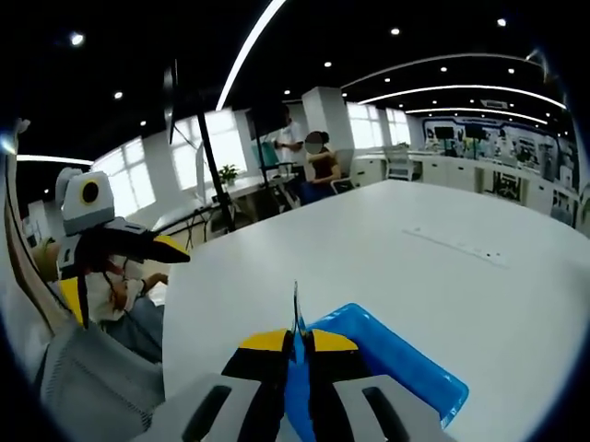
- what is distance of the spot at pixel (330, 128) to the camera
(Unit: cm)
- Approx. 349.2 cm
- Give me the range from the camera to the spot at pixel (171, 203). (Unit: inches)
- Approx. 138.0 in
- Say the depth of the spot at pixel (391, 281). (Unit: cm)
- Approx. 29.3 cm
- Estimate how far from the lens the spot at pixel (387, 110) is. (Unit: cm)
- Approx. 435.6 cm
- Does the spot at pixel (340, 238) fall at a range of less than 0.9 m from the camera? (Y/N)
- Y
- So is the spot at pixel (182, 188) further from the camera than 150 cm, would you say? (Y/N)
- Y
